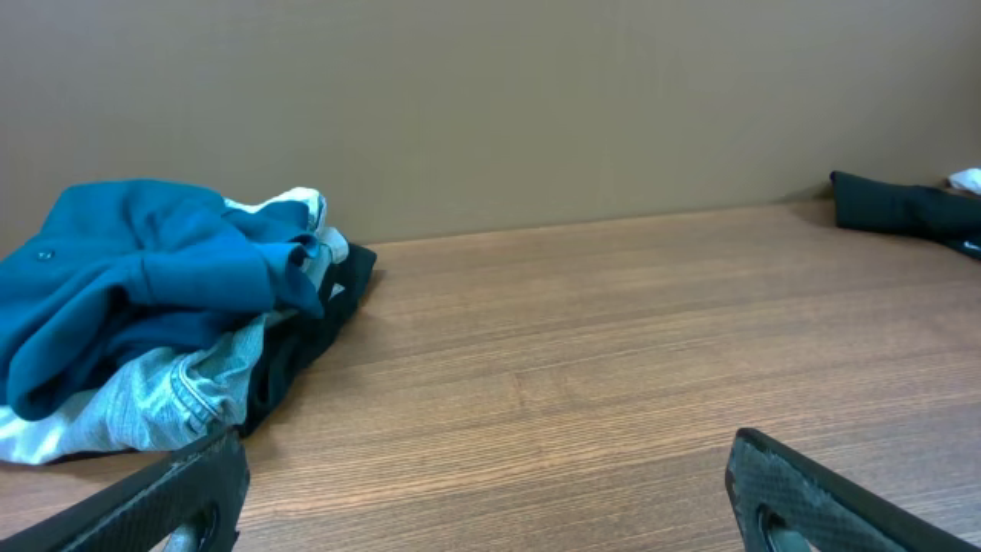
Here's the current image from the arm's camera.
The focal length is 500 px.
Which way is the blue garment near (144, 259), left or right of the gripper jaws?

The answer is left.

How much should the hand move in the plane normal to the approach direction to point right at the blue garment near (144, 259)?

To center the blue garment near (144, 259) on the tool axis, the gripper moves 21.0 cm to the left and 5.0 cm down.

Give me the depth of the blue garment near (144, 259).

Looks like 30.0 cm.

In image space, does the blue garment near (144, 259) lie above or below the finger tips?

The blue garment near (144, 259) appears above the finger tips in the picture.

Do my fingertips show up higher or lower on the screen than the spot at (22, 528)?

In the picture, the fingertips appear higher than the spot at (22, 528).

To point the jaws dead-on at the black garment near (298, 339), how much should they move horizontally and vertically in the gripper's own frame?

It's 15.3 cm to the left and 14.6 cm down in the gripper's frame.

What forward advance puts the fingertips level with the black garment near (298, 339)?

About 26.1 cm.

